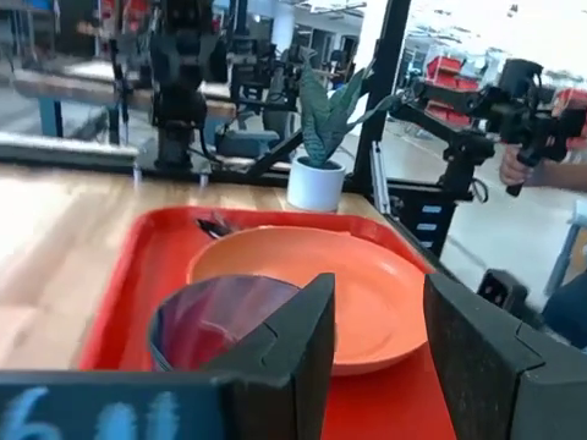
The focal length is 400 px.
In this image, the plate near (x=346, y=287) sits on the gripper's left.
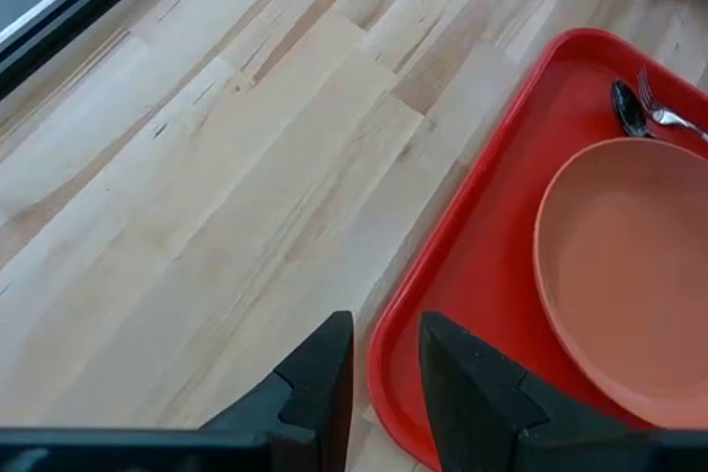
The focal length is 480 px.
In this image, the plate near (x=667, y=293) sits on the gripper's right.
